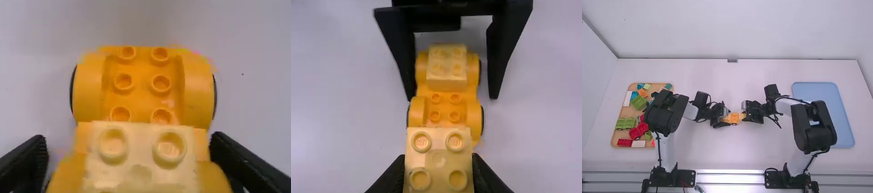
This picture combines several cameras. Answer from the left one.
Lateral offset, tool tip to the pale yellow block at x=138, y=162? -> Right 0.3 cm
Please tell me the depth of the pale yellow block at x=138, y=162 as seen from the camera. -> 6.2 cm
